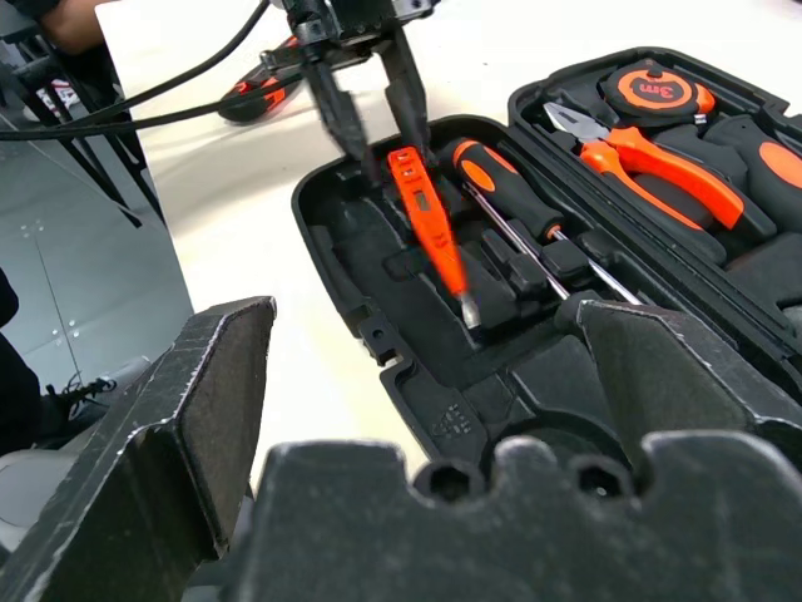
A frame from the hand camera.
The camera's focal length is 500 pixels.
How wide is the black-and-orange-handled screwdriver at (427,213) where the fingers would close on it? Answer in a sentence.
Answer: That'd be about 16 millimetres.
